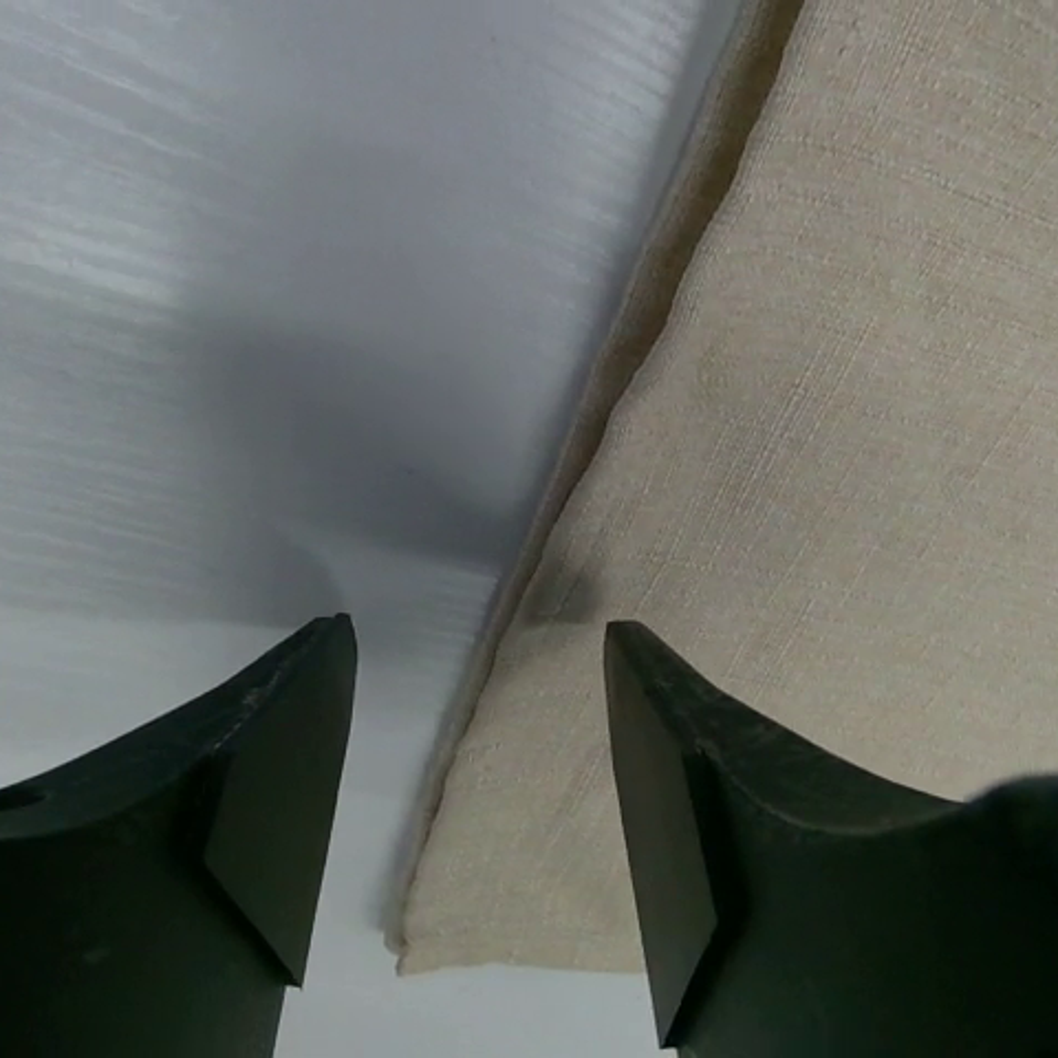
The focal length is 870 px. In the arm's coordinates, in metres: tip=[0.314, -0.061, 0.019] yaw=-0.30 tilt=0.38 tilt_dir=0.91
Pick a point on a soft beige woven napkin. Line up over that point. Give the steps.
Soft beige woven napkin: pixel (893, 483)
Where the gripper would land: (471, 603)
Error right in the image ≈ 0.078 m
Error up in the image ≈ 0.020 m
Image right, in the arm's axes = (cos(yaw), sin(yaw)) = (cos(-0.30), sin(-0.30)) = (0.955, -0.296)
Image up, in the arm's axes = (-sin(yaw), cos(yaw)) = (0.296, 0.955)
Move = error right × image right + error up × image up = 0.078 × (0.955, -0.296) + 0.020 × (0.296, 0.955) = (0.080, -0.004) m
Goal = tip + move = (0.314, -0.061) + (0.080, -0.004) = (0.394, -0.065) m
Distance to move = √(0.080² + (-0.004)²) = 0.080 m
Lined up already (within 0.02 m)? 0.080 ≥ 0.02, so no
